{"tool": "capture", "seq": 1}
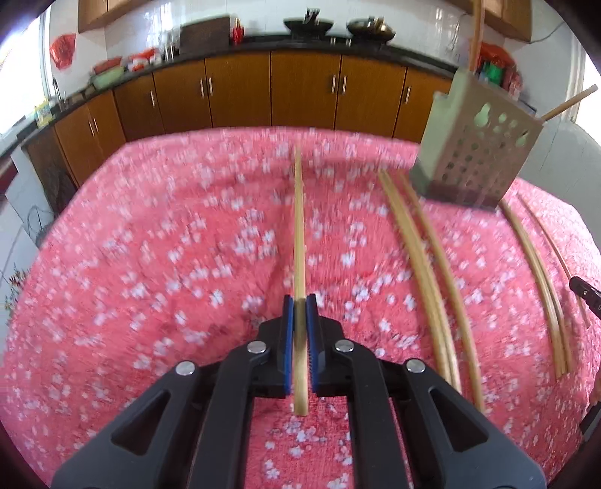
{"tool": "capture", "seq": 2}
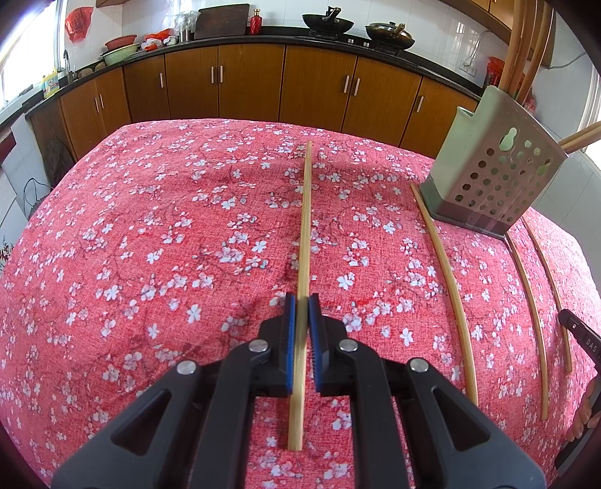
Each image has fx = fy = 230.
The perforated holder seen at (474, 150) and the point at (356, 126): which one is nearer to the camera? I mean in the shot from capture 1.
The perforated holder seen at (474, 150)
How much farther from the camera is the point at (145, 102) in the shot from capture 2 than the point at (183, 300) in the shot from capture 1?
0.937 m
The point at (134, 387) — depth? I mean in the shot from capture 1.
0.090 m
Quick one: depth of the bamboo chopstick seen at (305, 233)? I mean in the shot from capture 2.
0.153 m
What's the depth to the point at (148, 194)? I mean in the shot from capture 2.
0.165 m
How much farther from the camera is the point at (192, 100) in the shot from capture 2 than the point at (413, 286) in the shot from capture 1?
0.943 m
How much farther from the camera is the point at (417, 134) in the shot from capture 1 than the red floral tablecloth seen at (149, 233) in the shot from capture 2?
1.043 m
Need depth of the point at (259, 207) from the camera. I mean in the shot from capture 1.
0.187 m
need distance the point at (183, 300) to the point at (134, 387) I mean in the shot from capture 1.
0.067 m
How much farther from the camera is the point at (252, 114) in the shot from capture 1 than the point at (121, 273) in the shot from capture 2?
1.051 m
